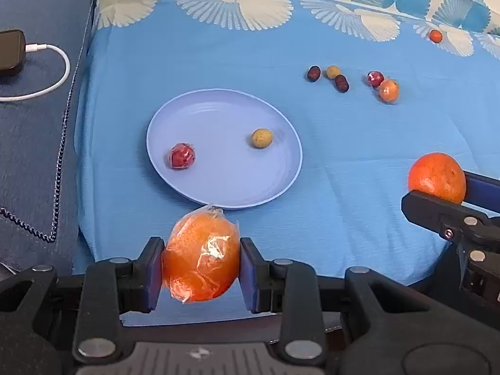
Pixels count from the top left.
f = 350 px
> Trimming a strip off just one side edge, which side, left or right, would you crop to cut out the red wrapped fruit located at 183,156 but keep the small yellow-green fruit located at 261,137?
Left
> Which is nearer the left edge of the frame, the small yellow-green fruit located at 261,137 or the red wrapped fruit located at 183,156?
The red wrapped fruit
